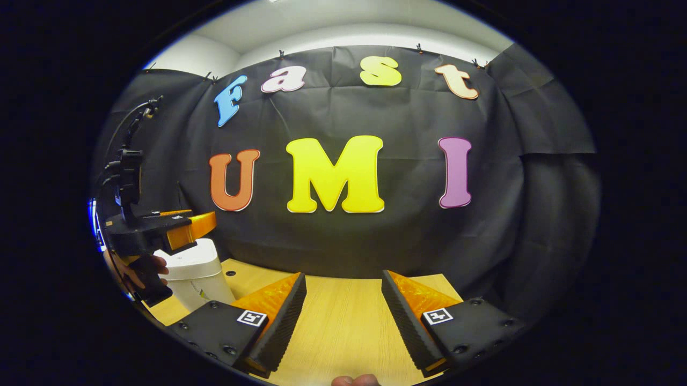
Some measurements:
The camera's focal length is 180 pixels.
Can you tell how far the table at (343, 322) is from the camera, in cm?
39.9cm

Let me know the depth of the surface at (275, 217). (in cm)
62.5cm

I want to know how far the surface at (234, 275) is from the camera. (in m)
0.581m

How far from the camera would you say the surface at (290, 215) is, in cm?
61.9cm

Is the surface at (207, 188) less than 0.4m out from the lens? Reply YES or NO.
NO

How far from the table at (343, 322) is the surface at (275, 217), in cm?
49.6cm

